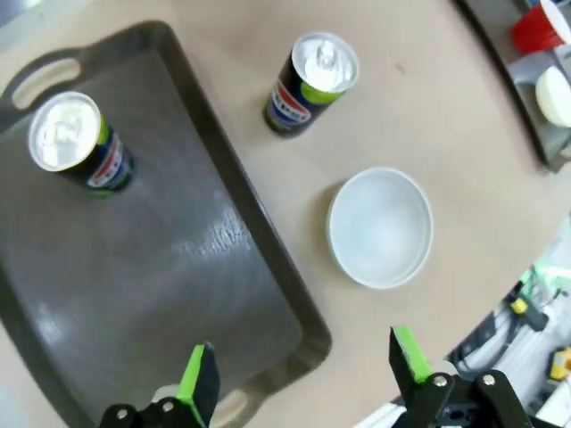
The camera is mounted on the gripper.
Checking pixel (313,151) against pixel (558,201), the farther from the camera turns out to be pixel (558,201).
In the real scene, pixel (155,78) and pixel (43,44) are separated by one hundred thirty-six millimetres, point to point.
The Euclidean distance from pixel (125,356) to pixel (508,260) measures five hundred twenty-two millimetres.
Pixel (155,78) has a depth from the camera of two hundred seventy-three millimetres.
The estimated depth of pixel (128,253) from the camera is two hundred sixty-one millimetres.
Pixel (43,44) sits two hundred thirty millimetres from the camera.
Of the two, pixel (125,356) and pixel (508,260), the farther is pixel (508,260).
